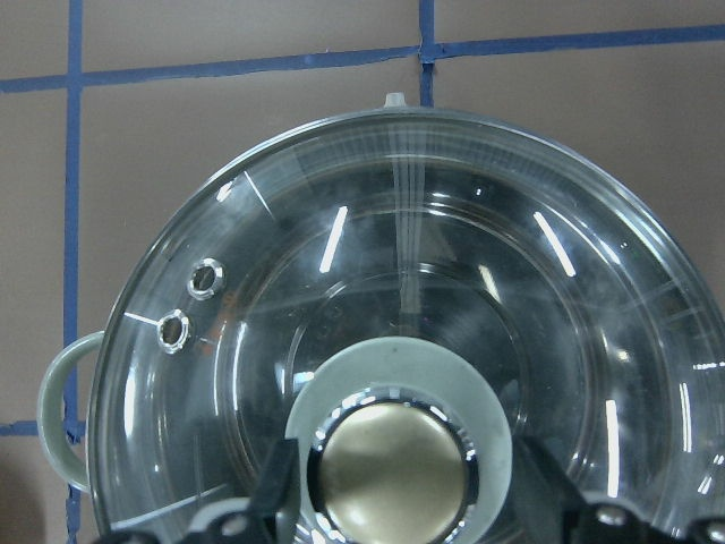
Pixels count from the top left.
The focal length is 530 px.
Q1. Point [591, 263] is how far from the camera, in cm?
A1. 20.7 centimeters.

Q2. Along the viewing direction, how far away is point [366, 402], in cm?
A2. 14.1 centimeters.

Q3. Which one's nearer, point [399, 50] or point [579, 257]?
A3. Point [579, 257].

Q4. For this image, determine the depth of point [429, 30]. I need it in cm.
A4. 34.0 centimeters.

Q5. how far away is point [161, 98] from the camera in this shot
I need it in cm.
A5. 35.8 centimeters.

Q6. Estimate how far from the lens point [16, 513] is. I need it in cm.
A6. 35.0 centimeters.

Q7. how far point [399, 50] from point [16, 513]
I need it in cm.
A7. 39.9 centimeters.

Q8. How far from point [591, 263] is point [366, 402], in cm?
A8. 11.7 centimeters.

